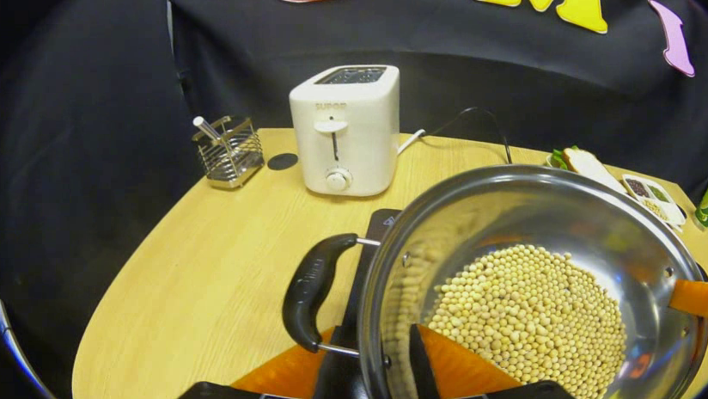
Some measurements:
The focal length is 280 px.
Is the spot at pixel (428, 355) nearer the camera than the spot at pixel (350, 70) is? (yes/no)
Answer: Yes.
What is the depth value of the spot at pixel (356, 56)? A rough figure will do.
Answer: 50 centimeters.
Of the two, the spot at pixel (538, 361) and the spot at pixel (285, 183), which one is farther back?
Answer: The spot at pixel (285, 183).
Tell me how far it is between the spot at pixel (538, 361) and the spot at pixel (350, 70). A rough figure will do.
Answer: 45 centimeters.
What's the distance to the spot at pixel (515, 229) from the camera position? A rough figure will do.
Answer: 20 centimeters.
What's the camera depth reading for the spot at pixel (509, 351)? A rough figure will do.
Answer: 14 centimeters.
